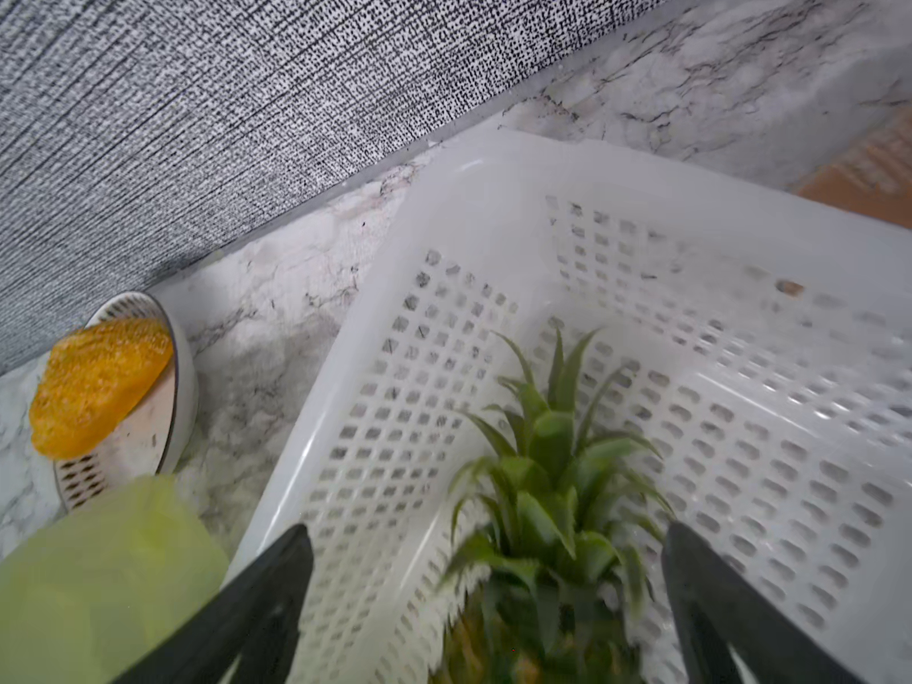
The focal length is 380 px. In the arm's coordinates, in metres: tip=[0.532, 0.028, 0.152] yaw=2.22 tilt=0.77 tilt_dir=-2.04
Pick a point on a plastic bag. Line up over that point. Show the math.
Plastic bag: pixel (97, 625)
Spot straight below the gripper: (538, 512)
Offset right in the image ≈ -0.251 m
Offset up in the image ≈ -0.077 m
Image right, in the arm's axes = (cos(yaw), sin(yaw)) = (cos(2.22), sin(2.22)) = (-0.605, 0.797)
Image up, in the arm's axes = (-sin(yaw), cos(yaw)) = (-0.797, -0.605)
Move = offset right × image right + offset up × image up = -0.251 × (-0.605, 0.797) + (-0.077) × (-0.797, -0.605) = (0.213, -0.153) m
Goal = tip + move = (0.532, 0.028) + (0.213, -0.153) = (0.745, -0.125) m
Length of the move = √(0.213² + (-0.153)²) = 0.262 m
Lined up before the move (within 0.02 m)? 0.262 ≥ 0.02, so no
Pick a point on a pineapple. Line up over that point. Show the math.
Pineapple: pixel (538, 628)
Spot straight below the gripper: (538, 512)
Offset right in the image ≈ -0.003 m
Offset up in the image ≈ -0.037 m
Image right, in the arm's axes = (cos(yaw), sin(yaw)) = (cos(2.22), sin(2.22)) = (-0.605, 0.797)
Image up, in the arm's axes = (-sin(yaw), cos(yaw)) = (-0.797, -0.605)
Move = offset right × image right + offset up × image up = -0.003 × (-0.605, 0.797) + (-0.037) × (-0.797, -0.605) = (0.031, 0.020) m
Goal = tip + move = (0.532, 0.028) + (0.031, 0.020) = (0.563, 0.048) m
Length of the move = √(0.031² + 0.020²) = 0.037 m
Lined up before the move (within 0.02 m)? 0.037 ≥ 0.02, so no
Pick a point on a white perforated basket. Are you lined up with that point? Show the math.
White perforated basket: pixel (830, 350)
Spot straight below the gripper: (538, 512)
Offset right in the image ≈ 0.098 m
Offset up in the image ≈ 0.053 m
Image right, in the arm's axes = (cos(yaw), sin(yaw)) = (cos(2.22), sin(2.22)) = (-0.605, 0.797)
Image up, in the arm's axes = (-sin(yaw), cos(yaw)) = (-0.797, -0.605)
Move = offset right × image right + offset up × image up = 0.098 × (-0.605, 0.797) + 0.053 × (-0.797, -0.605) = (-0.102, 0.046) m
Goal = tip + move = (0.532, 0.028) + (-0.102, 0.046) = (0.430, 0.074) m
Length of the move = √((-0.102)² + 0.046²) = 0.112 m
Lined up (within 0.02 m)? 0.112 ≥ 0.02, so no
